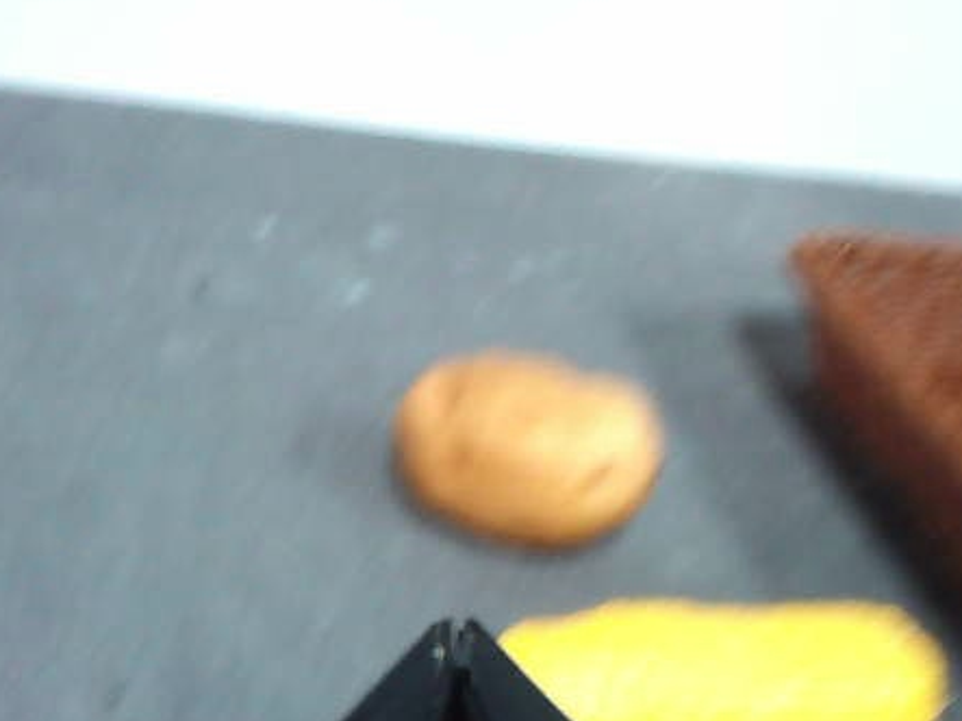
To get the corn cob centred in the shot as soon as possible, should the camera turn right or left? Right.
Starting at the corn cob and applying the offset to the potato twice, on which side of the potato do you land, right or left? Left.
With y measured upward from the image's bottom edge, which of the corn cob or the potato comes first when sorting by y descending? The potato.
